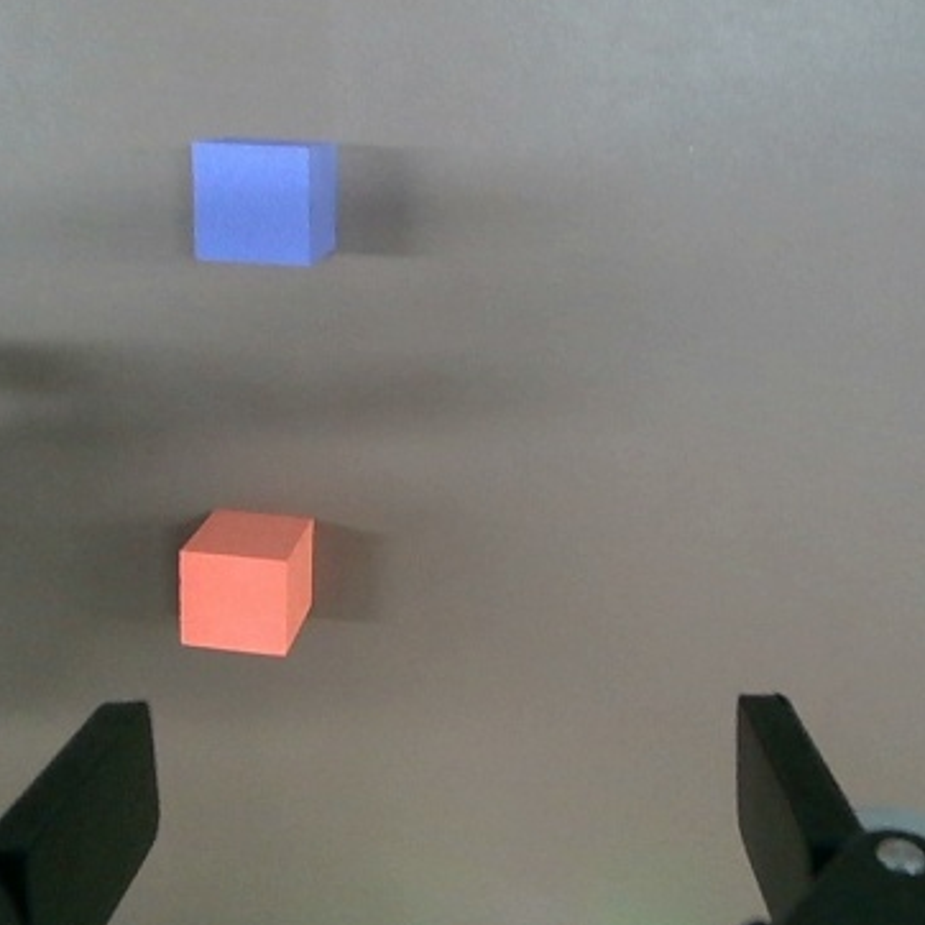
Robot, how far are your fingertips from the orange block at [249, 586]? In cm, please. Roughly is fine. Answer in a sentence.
The gap between the jaw tips and the orange block at [249, 586] is about 42 cm.
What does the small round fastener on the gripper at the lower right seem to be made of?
Shiny metal
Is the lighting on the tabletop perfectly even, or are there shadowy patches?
There are shadowy patches
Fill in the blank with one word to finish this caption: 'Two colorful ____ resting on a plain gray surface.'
cubes
